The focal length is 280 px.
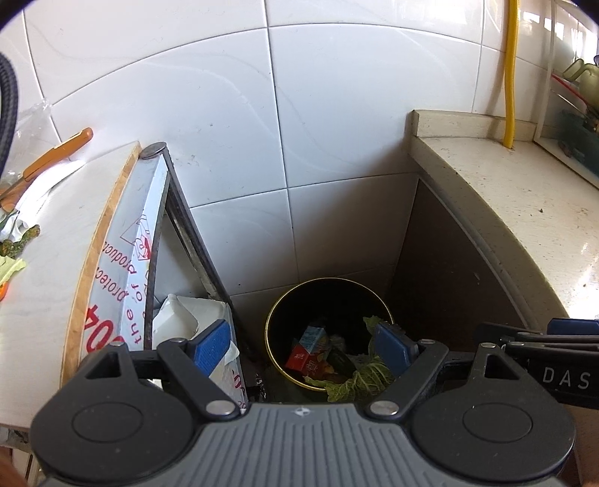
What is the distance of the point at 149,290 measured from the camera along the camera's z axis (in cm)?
18.4

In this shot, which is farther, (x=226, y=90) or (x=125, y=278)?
(x=226, y=90)

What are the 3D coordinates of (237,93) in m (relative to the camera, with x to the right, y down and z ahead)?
(-0.072, -0.187, 0.273)

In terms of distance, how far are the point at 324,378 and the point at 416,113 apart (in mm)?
491

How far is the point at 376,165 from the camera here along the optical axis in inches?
15.08

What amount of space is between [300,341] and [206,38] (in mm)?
505

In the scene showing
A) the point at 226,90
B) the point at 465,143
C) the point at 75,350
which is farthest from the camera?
the point at 465,143

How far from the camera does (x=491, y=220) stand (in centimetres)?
23.5

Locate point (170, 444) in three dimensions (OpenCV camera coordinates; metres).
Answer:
(-0.027, 0.038, 0.043)

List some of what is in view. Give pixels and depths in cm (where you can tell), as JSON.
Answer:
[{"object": "round black bin", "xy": [277, 337], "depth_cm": 51.5}, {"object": "red packet", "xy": [300, 358], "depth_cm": 48.8}, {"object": "white table", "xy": [49, 232]}, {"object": "white-tiled wall", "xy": [337, 112], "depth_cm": 31.5}, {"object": "small blue carton", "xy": [313, 335], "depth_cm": 52.0}]

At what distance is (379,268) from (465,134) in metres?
0.318

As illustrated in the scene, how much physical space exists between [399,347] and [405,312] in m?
0.479

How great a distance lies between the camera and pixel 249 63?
250mm

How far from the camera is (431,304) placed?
43.1 cm

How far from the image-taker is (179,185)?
0.338 metres

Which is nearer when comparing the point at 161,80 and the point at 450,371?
the point at 450,371

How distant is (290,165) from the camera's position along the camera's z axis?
0.359 metres

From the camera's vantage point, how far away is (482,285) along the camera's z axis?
293 mm
